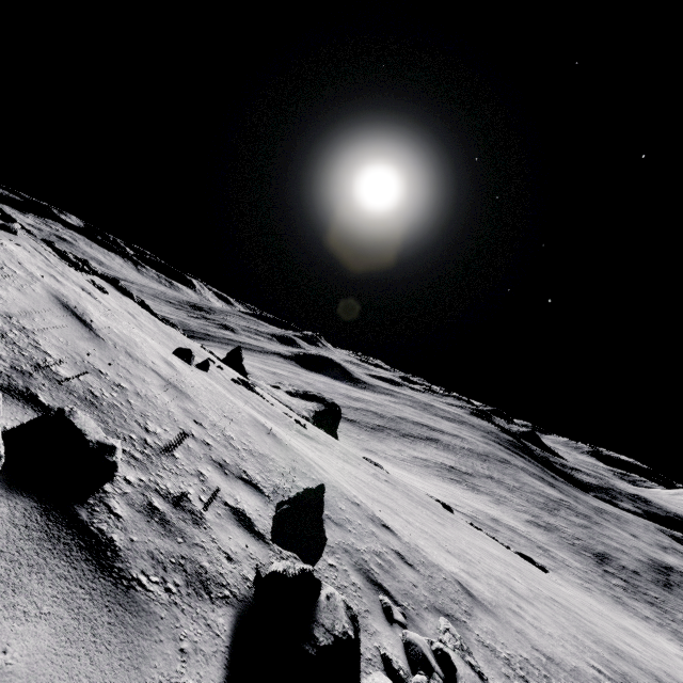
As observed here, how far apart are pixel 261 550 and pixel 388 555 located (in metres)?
3.62

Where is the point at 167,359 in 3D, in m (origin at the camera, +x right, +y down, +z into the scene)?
(-3.61, 0.36, 7.07)

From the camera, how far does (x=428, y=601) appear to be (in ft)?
19.0

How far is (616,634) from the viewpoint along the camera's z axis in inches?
498

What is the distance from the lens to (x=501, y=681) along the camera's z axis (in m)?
4.93

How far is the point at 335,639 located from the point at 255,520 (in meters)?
1.63

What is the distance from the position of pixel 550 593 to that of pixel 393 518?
8.26m

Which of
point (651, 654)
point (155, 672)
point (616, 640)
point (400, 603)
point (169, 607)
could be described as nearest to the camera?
point (155, 672)

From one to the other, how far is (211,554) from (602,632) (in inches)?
619

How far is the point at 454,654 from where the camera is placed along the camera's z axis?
460 cm

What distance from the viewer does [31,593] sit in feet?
5.77

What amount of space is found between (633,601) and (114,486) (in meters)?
48.7

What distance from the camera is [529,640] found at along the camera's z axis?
7.50 metres

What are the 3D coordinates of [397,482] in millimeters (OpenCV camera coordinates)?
(3484, 8792, 21234)

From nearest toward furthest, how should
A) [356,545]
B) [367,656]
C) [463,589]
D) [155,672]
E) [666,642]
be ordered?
[155,672] → [367,656] → [356,545] → [463,589] → [666,642]

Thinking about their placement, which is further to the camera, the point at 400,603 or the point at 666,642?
the point at 666,642

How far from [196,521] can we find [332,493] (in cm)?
437

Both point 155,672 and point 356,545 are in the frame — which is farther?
point 356,545

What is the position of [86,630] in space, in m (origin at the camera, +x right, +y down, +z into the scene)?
(-1.35, 1.53, 1.81)

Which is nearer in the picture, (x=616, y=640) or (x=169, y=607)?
(x=169, y=607)

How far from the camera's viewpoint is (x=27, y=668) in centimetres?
151

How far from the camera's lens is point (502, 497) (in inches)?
2115

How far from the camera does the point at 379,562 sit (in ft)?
19.0
